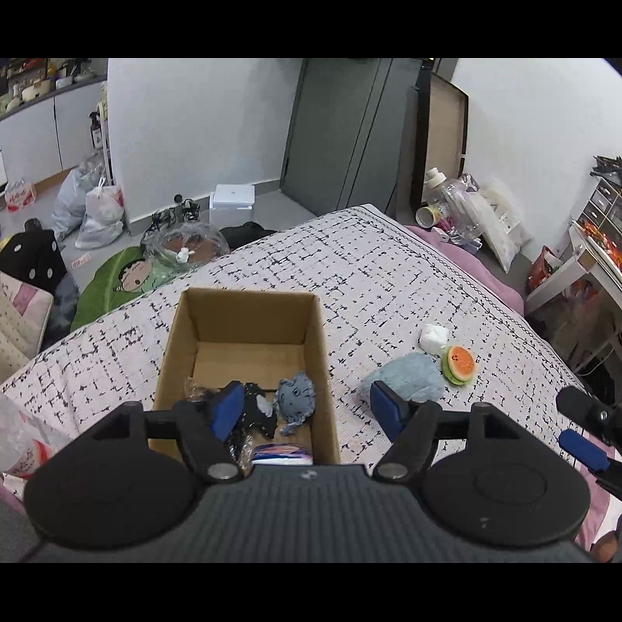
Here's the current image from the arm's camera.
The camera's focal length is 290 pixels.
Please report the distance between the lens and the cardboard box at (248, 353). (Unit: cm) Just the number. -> 35.9
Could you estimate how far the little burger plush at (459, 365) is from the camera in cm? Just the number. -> 36.8
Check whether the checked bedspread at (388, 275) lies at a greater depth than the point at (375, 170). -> no
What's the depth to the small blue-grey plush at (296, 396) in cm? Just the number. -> 29.2
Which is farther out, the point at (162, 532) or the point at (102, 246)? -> point at (102, 246)
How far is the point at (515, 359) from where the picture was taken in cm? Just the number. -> 42.2
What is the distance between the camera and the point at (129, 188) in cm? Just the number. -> 100.9
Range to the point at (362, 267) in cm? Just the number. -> 50.3
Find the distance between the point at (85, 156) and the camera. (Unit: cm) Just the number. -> 93.1
